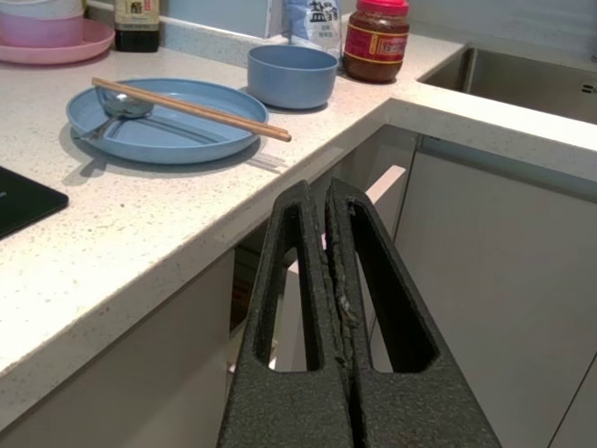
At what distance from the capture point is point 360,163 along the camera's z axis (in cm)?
83.8

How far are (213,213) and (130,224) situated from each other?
0.068 metres

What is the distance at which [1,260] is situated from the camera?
36.8cm

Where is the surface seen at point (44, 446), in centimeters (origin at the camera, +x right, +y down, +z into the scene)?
(-17.6, 15.4, 38.2)

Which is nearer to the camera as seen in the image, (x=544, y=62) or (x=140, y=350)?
(x=140, y=350)

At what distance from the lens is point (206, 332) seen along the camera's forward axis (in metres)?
0.575

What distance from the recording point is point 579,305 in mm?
815

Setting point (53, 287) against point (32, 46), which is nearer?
point (53, 287)

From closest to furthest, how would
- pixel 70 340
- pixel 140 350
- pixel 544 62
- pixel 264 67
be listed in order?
pixel 70 340 < pixel 140 350 < pixel 264 67 < pixel 544 62

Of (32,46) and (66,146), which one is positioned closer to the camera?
(66,146)

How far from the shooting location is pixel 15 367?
30.0 centimetres

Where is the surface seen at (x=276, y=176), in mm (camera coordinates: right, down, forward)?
(-22, -45, 534)

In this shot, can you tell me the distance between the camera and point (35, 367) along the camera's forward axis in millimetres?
314

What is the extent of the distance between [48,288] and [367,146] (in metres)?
0.556

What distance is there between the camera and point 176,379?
541mm

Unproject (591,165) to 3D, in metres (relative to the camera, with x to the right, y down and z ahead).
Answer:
(0.355, -0.071, 0.711)

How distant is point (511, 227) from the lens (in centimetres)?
80.8

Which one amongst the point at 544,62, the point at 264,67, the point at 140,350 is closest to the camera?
the point at 140,350

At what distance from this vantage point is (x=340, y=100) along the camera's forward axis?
751 mm

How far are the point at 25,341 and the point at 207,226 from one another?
0.169 meters

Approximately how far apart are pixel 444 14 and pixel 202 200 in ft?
3.256

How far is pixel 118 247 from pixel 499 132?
530 mm

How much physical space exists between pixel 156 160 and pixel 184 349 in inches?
7.10
